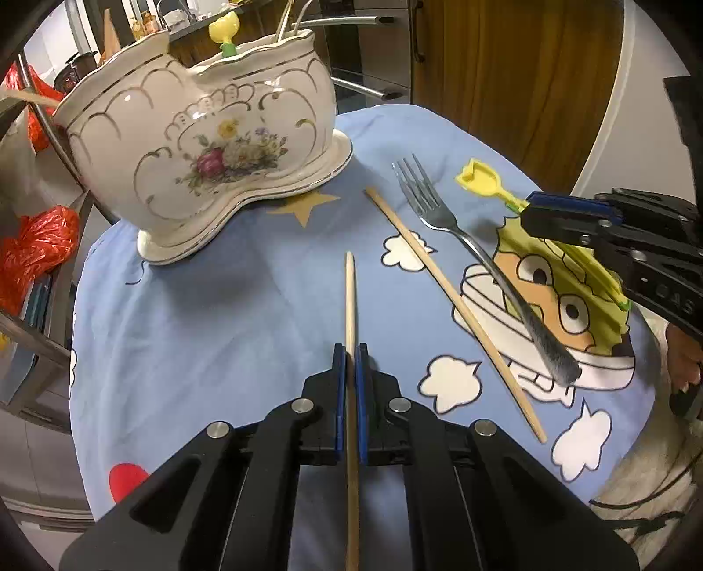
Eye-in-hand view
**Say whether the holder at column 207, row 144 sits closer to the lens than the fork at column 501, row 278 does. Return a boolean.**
True

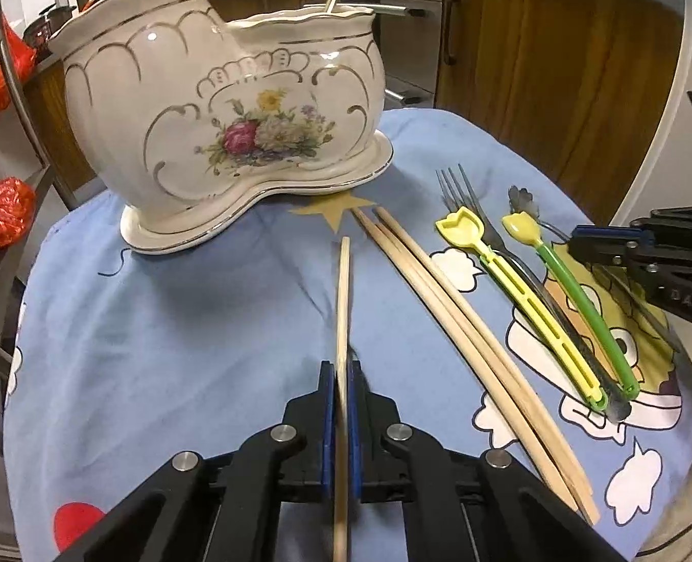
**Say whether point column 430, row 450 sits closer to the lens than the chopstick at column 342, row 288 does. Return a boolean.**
True

